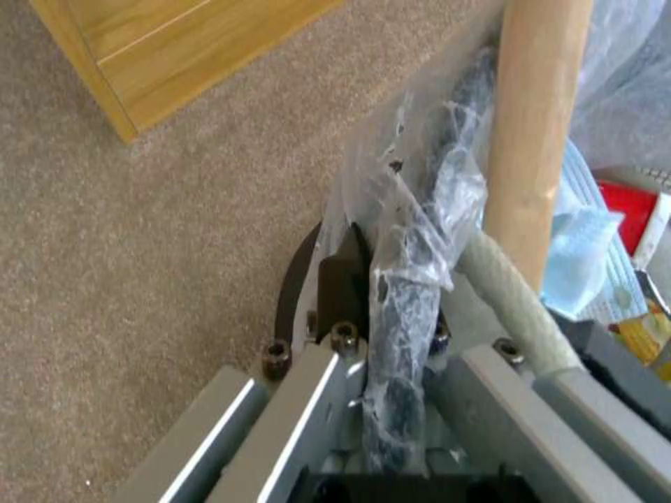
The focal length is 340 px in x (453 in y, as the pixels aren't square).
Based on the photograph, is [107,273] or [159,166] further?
[159,166]

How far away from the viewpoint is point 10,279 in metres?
0.324

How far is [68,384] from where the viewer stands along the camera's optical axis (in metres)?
0.310

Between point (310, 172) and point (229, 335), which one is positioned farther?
point (310, 172)

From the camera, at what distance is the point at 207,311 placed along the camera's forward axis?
33.6 cm

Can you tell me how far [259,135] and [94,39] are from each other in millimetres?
159

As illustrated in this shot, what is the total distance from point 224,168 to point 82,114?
16.4 cm

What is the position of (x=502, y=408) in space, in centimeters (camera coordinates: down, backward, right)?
(2.6, -7.6, 3.7)

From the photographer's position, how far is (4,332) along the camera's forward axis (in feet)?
1.027

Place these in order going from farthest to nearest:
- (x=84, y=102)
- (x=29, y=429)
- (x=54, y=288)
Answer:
(x=84, y=102) > (x=54, y=288) > (x=29, y=429)

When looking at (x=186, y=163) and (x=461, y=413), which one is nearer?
(x=461, y=413)

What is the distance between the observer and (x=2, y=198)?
13.34 inches

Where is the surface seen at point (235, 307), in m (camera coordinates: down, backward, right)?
(0.041, -0.341, -0.101)

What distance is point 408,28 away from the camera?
0.437 meters

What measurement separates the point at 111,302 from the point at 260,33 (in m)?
0.267

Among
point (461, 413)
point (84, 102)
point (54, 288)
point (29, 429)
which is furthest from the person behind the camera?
point (84, 102)

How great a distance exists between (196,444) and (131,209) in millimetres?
343

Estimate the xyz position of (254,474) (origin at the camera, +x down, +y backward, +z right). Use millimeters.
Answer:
(32, -65, -16)

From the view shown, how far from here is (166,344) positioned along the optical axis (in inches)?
12.83

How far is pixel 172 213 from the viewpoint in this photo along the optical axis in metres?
0.354

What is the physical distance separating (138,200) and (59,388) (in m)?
0.150

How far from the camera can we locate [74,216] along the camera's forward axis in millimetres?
344

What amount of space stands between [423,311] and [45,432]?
14.42 inches
